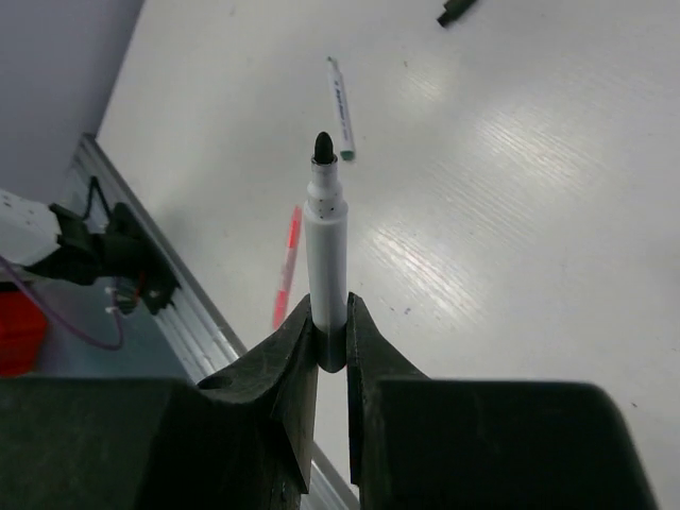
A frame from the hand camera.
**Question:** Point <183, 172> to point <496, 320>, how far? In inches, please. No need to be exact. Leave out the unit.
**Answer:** 18

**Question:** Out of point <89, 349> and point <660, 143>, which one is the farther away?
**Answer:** point <89, 349>

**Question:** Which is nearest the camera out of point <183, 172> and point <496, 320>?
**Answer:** point <496, 320>

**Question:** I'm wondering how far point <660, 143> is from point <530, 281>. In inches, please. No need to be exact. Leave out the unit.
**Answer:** 5

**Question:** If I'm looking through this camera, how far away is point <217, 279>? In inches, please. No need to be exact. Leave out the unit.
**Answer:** 21

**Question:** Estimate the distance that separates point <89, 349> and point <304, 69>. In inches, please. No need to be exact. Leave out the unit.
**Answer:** 24

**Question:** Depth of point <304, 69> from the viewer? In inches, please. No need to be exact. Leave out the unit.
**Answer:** 18

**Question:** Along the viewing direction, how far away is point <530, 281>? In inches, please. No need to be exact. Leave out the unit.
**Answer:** 13

